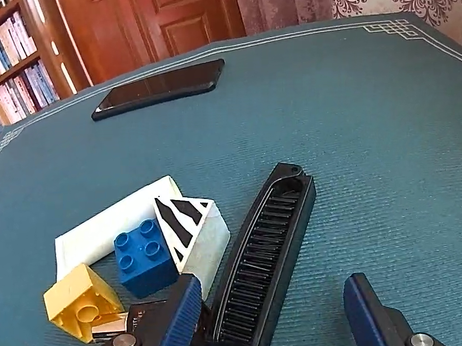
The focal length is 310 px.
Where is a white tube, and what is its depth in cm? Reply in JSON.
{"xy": [107, 229], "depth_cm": 17.1}
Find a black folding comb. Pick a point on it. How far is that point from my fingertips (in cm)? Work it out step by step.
Where the fingertips would meet: at (272, 285), depth ≈ 12.9 cm
Black folding comb: at (265, 262), depth ≈ 13.7 cm
Forward = object depth - fingertip depth = 13.7 - 12.9 = 0.8 cm
Right of the fingertips ≈ -0.3 cm
Down from the fingertips ≈ -0.8 cm
Distance = √(forward² + right² + down²) = √(0.8² + (-0.3)² + (-0.8)²) = 1.2 cm
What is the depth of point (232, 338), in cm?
11.9
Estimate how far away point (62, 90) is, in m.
1.019
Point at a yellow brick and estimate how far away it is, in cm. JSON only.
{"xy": [81, 303], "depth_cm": 12.7}
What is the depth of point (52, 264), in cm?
18.3
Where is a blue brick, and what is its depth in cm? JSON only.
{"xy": [145, 262], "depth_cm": 14.6}
